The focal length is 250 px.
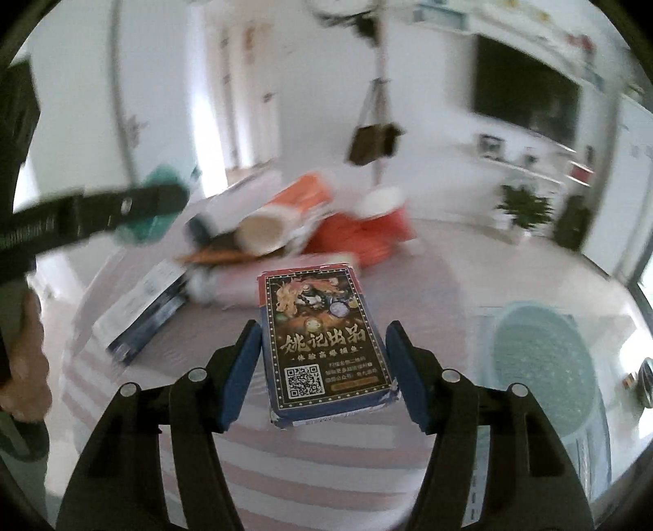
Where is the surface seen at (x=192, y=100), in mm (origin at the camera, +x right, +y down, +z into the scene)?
(-1100, -1363, 1518)

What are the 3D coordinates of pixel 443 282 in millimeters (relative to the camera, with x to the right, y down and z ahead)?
(137, 19, 272)

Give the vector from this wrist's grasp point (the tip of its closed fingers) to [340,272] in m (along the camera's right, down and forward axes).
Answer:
(0.007, -0.033, 0.013)

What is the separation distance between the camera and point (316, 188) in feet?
0.911

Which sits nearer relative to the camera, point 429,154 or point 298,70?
point 298,70

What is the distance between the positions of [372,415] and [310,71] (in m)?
1.823

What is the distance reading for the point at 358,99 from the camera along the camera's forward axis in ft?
4.559

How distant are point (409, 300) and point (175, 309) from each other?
26.2 centimetres

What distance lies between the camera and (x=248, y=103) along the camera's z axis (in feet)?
8.660

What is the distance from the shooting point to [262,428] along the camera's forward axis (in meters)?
0.160

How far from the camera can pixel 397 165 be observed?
1654 mm

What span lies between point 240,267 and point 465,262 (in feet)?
5.138

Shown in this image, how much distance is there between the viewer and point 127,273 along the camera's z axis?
31.9 centimetres

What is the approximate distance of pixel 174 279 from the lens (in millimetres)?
244

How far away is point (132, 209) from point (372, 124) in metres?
1.535

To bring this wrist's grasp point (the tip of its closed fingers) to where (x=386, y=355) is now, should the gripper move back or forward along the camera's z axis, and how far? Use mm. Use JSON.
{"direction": "back", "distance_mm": 19}

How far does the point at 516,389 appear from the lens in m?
0.066

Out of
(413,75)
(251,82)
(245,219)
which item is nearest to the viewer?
(245,219)

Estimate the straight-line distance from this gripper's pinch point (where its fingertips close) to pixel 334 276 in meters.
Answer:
0.032

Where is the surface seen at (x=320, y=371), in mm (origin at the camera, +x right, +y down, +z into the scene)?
(-2, 45, 101)

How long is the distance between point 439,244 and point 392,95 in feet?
3.501

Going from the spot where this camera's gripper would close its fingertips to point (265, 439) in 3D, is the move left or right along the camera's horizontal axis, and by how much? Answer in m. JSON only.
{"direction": "left", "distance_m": 0.047}

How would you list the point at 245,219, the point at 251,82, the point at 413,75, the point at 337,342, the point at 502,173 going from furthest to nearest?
the point at 251,82
the point at 502,173
the point at 413,75
the point at 245,219
the point at 337,342

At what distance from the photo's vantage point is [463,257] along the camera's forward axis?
1489mm

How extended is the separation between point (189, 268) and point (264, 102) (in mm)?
3312

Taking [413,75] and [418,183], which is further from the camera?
[418,183]
